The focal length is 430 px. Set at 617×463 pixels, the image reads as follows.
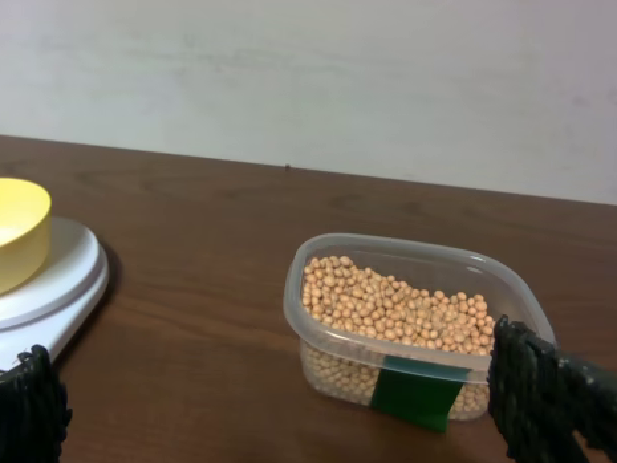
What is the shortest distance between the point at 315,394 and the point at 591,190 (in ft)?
1.674

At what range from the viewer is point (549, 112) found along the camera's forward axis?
1.844ft

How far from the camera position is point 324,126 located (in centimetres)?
58.8

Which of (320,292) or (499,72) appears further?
(499,72)

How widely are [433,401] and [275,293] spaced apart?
0.161 m

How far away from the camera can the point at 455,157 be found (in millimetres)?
599

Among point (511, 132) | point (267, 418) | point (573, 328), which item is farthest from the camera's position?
point (511, 132)

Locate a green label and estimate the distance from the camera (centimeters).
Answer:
[419,390], 26.2 centimeters

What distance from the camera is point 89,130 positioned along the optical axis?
2.005 feet

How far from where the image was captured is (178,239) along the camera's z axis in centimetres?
43.7

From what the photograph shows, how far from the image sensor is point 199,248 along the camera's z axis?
1.403 feet

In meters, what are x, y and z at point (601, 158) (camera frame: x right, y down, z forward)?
(0.370, -0.093, 0.588)

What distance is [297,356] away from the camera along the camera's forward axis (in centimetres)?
32.5

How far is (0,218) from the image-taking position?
12.94 inches

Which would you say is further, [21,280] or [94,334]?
[94,334]

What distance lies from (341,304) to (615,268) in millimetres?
351

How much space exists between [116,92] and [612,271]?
2.093 feet

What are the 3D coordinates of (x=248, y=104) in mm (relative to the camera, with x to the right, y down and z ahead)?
(-82, -173, 578)
